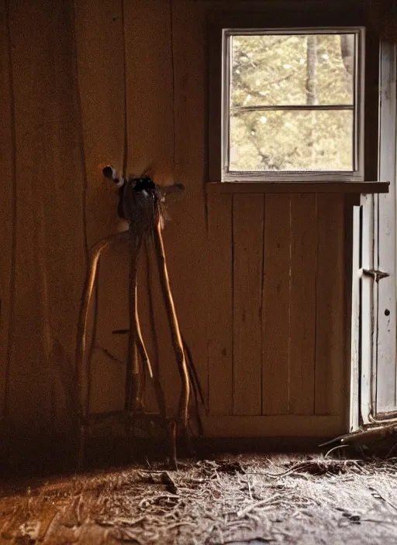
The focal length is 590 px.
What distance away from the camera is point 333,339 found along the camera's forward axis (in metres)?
2.52

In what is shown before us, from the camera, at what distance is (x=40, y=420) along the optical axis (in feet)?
8.36

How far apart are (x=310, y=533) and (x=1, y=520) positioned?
1000 millimetres

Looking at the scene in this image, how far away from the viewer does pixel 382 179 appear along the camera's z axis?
8.14 feet

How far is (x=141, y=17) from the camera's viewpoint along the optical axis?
242 centimetres

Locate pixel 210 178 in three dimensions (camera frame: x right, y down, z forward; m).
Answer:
(0.05, -0.39, 2.45)

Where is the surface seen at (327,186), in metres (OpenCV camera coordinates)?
(0.53, -0.35, 2.42)

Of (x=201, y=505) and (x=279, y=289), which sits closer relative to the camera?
(x=201, y=505)

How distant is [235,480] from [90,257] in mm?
1042

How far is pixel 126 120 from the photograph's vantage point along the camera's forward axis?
2.46 metres

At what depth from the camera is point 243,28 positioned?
2404mm

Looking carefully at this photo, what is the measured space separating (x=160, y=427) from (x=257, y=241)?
0.89m

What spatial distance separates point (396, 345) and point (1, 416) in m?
1.75

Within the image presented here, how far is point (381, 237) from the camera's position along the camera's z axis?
2.54m

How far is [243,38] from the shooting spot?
96.7 inches

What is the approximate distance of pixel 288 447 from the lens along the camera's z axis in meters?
2.53

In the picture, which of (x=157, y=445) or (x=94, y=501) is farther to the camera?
(x=157, y=445)

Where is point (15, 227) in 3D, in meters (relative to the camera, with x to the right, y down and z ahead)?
(-0.77, -0.19, 2.50)

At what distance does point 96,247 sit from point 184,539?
113 centimetres

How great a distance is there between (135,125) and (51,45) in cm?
47

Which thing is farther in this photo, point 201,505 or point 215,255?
point 215,255
